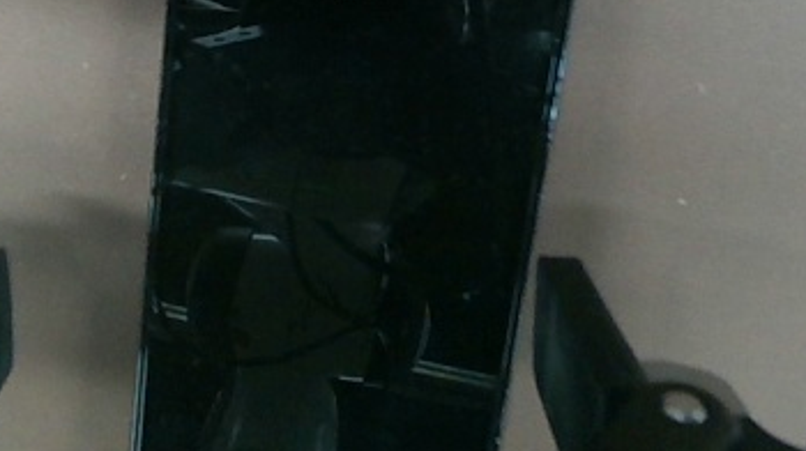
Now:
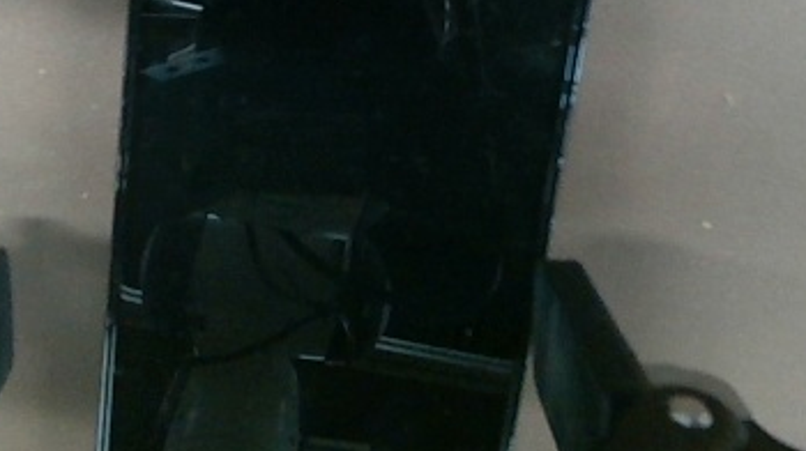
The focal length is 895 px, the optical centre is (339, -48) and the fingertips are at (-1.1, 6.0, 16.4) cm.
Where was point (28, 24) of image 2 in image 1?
[74, 22]
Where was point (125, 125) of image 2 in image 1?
[162, 111]
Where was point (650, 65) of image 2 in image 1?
[629, 57]
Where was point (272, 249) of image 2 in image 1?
[312, 246]
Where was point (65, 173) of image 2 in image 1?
[104, 156]
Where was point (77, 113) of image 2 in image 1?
[117, 103]
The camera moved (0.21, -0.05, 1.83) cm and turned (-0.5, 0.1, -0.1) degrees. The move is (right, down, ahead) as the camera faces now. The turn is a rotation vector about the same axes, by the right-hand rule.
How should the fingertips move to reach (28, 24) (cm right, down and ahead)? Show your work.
Match in image 1: (74, 22)
Lens distortion: small
With the camera's turn undone = (74, 22) rotated by (0.5, -0.1, 0.1) degrees = (72, 14)
Shift in x = 72 - 28 = 44 px
Pixels from centre = 72 - 339 = -267 px
Depth = (focal length × move right - pixels from centre × move ahead) / shift = (895 × 0.21 - (-267) × 1.83) / 44 = (187.95 - (-488.61)) / 44 = 676.56 / 44 = 15.4 cm
Right of the camera = (x - centre x) × depth / focal length = (28 - 339) × 15.4 / 895 = -5.4 cm
Down from the camera = (y - centre y) × depth / focal length = (24 - (-48)) × 15.4 / 895 = 1.2 cm
From the fingertips = (right, down, depth) - fingertips = (-5.4, 1.2, 15.4) - (-1.1, 6.0, 16.4) = (-4.3, -4.8, -1.0) cm
Between the fingers? no
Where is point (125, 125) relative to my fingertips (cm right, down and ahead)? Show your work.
Match in image 1: (162, 111)
Lens distortion: small
With the camera's turn undone = (162, 111) rotated by (0.5, -0.1, 0.1) degrees = (160, 103)
Shift in x = 160 - 125 = 35 px
Pixels from centre = 160 - 339 = -179 px
Depth = (focal length × move right - pixels from centre × move ahead) / shift = (895 × 0.21 - (-179) × 1.83) / 35 = (187.95 - (-327.57)) / 35 = 515.52 / 35 = 14.7 cm
Right of the camera = (x - centre x) × depth / focal length = (125 - 339) × 14.7 / 895 = -3.5 cm
Down from the camera = (y - centre y) × depth / focal length = (125 - (-48)) × 14.7 / 895 = 2.8 cm
From the fingertips = (right, down, depth) - fingertips = (-3.5, 2.8, 14.7) - (-1.1, 6.0, 16.4) = (-2.4, -3.2, -1.7) cm
Between the fingers? no
